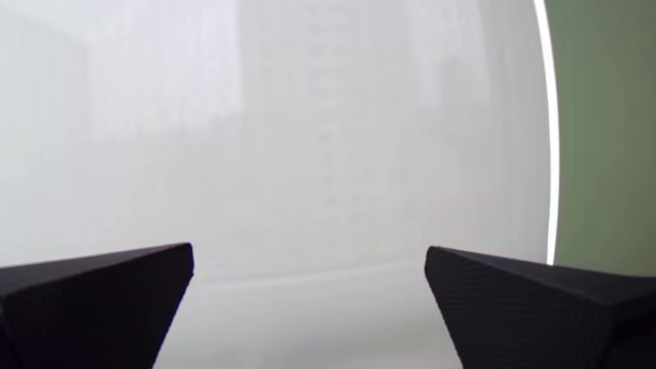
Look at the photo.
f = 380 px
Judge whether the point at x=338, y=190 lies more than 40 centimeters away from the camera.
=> Yes
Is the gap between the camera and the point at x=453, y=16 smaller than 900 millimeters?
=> Yes
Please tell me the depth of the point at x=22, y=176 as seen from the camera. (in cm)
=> 50.1
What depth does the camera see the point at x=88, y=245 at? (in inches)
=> 21.2
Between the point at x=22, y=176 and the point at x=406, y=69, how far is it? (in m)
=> 0.692
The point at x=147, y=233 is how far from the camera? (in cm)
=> 55.2
